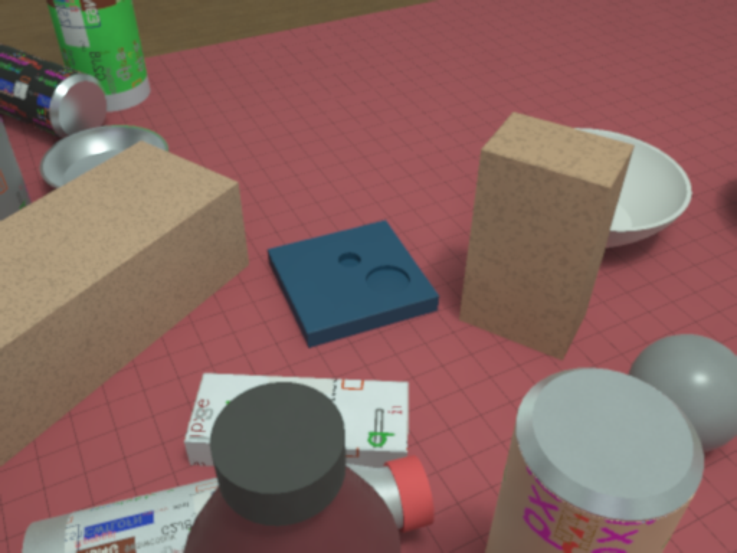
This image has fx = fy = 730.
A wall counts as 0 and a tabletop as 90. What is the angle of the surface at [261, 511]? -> Roughly 0°.
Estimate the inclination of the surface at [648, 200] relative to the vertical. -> Roughly 43°.
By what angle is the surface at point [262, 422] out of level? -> Roughly 0°.
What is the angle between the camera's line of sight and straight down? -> Roughly 48°.
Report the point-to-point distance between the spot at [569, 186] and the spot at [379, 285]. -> Roughly 6 inches.
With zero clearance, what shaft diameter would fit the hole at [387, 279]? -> Roughly 1 inch.
